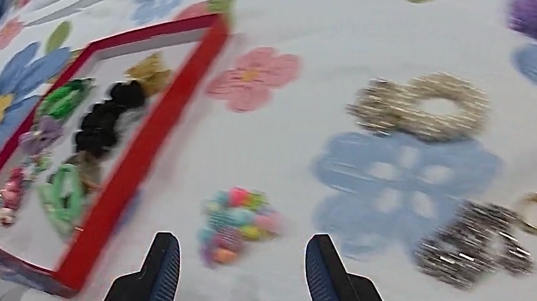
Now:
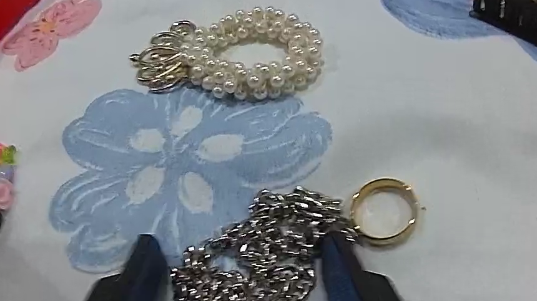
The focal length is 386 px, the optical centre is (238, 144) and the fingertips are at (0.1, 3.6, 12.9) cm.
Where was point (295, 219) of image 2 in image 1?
[488, 220]
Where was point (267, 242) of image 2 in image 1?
[474, 233]
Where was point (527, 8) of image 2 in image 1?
out of view
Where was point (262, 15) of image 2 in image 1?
[440, 77]
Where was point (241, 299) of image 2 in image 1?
[465, 267]
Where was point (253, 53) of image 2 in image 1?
[439, 106]
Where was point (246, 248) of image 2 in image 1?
[463, 236]
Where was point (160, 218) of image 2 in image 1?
[402, 221]
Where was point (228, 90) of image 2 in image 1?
[431, 134]
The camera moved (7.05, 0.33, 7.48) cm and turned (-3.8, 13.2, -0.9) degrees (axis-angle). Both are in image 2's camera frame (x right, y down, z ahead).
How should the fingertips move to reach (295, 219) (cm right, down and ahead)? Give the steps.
Match in image 1: (488, 220)
Lens distortion: too large to triangulate
Estimated depth ~ 12.3 cm
Right of the camera = (x - centre x) * depth / focal length = (295 - 238) * 12.3 / 386 = 1.8 cm
Down from the camera = (y - centre y) * depth / focal length = (219 - 144) * 12.3 / 386 = 2.4 cm
From the fingertips = (right, down, depth) - fingertips = (1.8, 2.4, 12.3) - (0.1, 3.6, 12.9) = (1.7, -1.2, -0.6) cm
Would closing now pinch that exact spot? maybe
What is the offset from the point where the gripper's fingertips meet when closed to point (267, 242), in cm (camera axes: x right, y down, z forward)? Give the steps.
Match in image 1: (474, 233)
Lens distortion: too large to triangulate
Estimated depth ~ 12.1 cm
Right of the camera = (x - centre x) * depth / focal length = (267 - 238) * 12.1 / 386 = 0.9 cm
Down from the camera = (y - centre y) * depth / focal length = (242 - 144) * 12.1 / 386 = 3.1 cm
From the fingertips = (right, down, depth) - fingertips = (0.9, 3.1, 12.1) - (0.1, 3.6, 12.9) = (0.8, -0.5, -0.8) cm
Would closing now pinch that exact spot? yes
